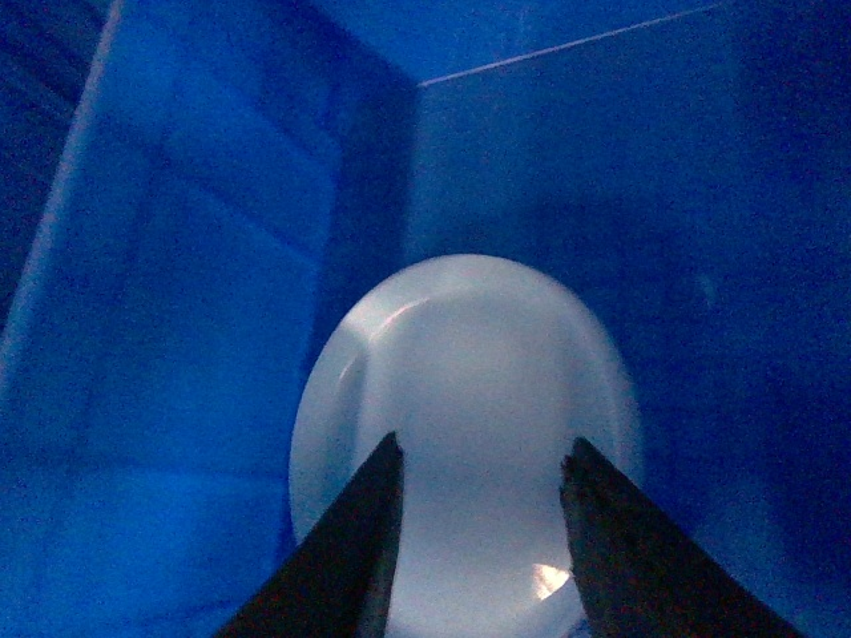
(1) Measure how far the tray located at (464, 358) is from the gripper's fingertips. (in centimeters)
Solution: 18.1cm away.
